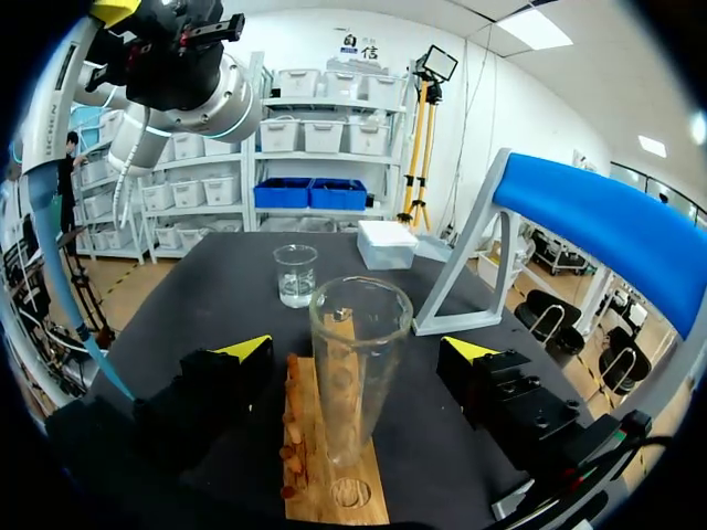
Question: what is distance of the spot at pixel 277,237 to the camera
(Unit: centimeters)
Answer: About 59.6 centimeters.

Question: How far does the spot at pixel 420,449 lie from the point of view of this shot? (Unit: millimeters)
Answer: About 164 millimeters.

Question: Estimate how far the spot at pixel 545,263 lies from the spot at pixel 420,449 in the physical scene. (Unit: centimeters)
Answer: About 354.3 centimeters.

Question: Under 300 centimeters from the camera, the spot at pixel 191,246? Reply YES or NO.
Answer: YES.

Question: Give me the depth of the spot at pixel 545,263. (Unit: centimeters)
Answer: About 255.2 centimeters.

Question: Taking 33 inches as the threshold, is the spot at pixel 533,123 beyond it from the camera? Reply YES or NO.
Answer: YES.

